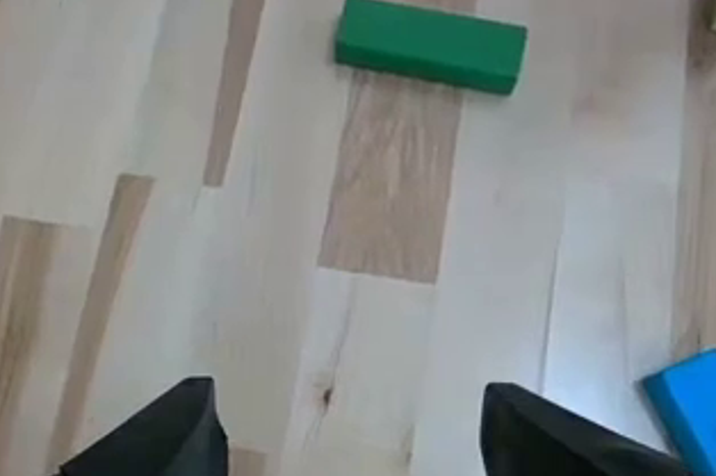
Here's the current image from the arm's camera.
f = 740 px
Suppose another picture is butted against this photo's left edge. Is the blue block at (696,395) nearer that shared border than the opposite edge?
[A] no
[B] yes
A

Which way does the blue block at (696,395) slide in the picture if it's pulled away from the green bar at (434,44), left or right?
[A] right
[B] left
A

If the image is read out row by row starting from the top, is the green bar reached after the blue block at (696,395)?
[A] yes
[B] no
B

